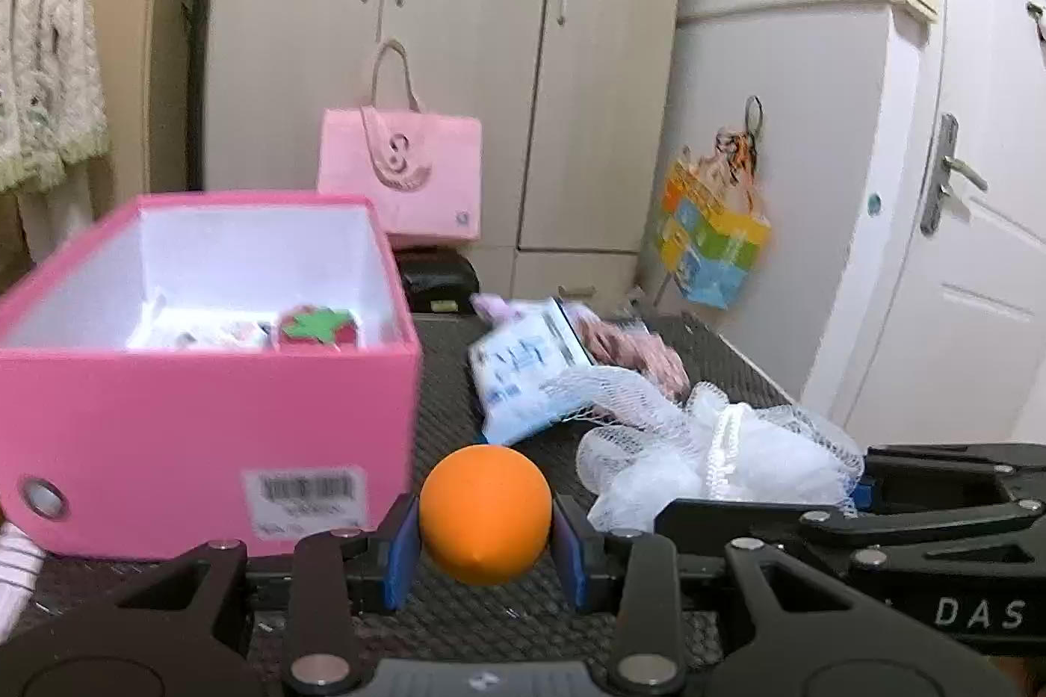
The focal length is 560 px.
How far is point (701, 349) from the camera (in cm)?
50.5
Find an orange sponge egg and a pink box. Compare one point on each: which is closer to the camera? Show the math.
Orange sponge egg: at (487, 501), depth ≈ 13.5 cm
Pink box: at (109, 447), depth ≈ 18.7 cm
Depths: 13.5 < 18.7
Closer: orange sponge egg
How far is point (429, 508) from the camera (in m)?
0.14
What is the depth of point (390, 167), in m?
1.01
